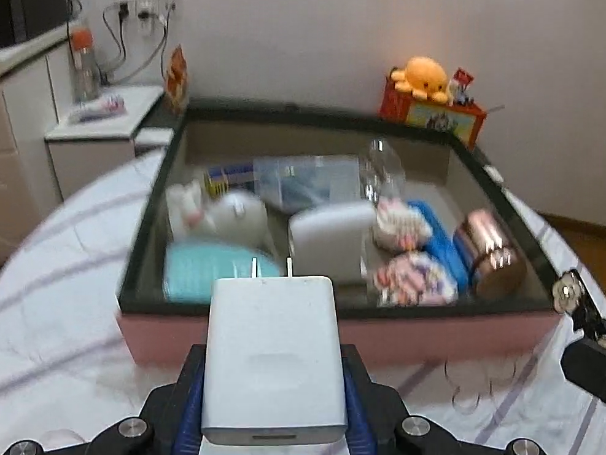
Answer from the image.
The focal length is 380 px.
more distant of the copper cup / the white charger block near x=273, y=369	the copper cup
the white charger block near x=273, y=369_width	1.5 inches
